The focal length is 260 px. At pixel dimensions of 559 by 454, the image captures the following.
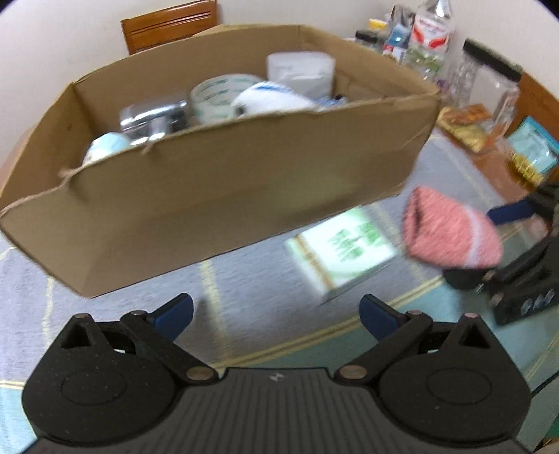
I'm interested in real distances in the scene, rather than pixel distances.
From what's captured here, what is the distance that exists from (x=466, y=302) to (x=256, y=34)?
13.55 inches

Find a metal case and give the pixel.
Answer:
(153, 115)

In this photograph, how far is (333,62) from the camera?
217mm

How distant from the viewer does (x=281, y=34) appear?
246mm

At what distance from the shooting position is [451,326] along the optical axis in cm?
8.1

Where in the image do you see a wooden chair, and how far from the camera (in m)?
[167, 24], 0.689 m

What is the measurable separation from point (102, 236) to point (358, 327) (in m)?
0.16

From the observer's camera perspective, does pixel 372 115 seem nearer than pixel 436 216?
Yes

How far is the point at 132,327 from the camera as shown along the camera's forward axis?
3.02 inches

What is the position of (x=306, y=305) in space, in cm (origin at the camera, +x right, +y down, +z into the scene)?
(2.0, 4.6, 16.5)

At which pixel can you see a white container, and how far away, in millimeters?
(300, 71), 214 millimeters

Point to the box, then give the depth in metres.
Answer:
(223, 188), 0.126 metres

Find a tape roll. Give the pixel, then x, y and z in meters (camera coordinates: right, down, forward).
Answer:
[217, 94], at (-0.072, -0.170, 0.276)

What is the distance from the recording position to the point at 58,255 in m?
0.11

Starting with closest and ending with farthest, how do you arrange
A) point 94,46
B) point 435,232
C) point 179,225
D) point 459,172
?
point 179,225
point 435,232
point 459,172
point 94,46

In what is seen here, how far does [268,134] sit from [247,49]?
22.7cm

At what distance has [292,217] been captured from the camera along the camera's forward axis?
17.7 centimetres

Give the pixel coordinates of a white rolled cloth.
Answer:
(269,97)

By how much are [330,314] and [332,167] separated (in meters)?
0.09

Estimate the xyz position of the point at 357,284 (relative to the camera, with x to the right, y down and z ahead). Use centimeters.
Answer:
(5.6, 3.4, 17.2)

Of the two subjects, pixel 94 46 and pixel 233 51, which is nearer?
pixel 233 51

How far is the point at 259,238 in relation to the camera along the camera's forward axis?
0.19 metres

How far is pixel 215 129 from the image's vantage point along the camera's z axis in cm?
9.6
